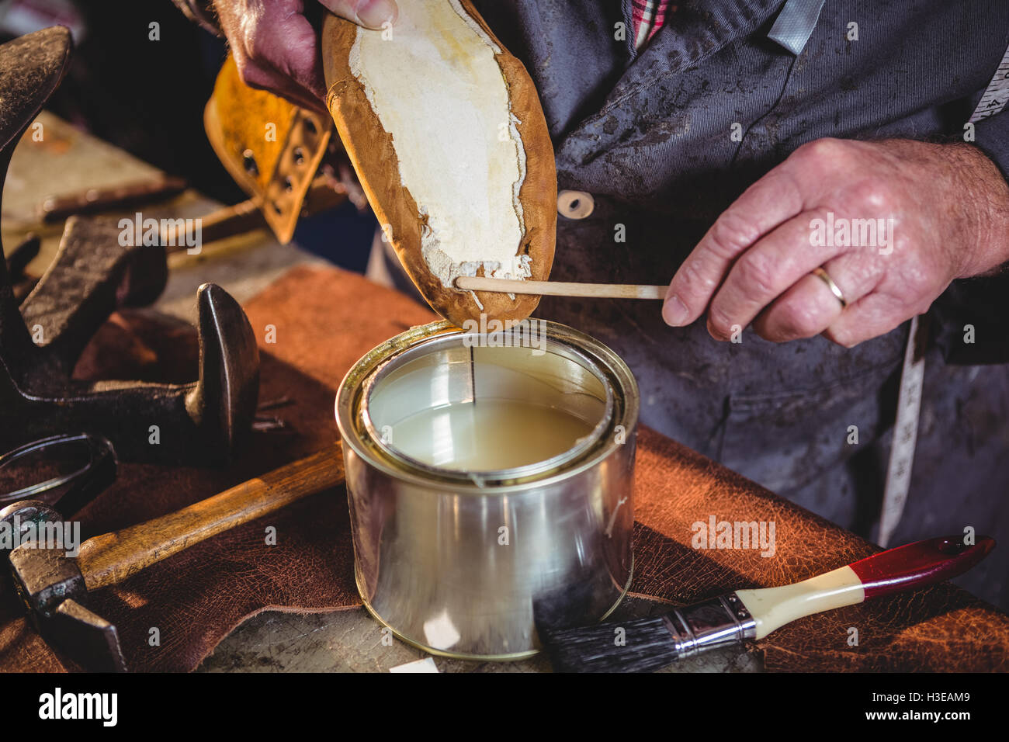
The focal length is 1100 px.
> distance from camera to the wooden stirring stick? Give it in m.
Around 0.499 metres
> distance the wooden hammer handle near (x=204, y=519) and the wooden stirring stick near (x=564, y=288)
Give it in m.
Around 0.207 metres
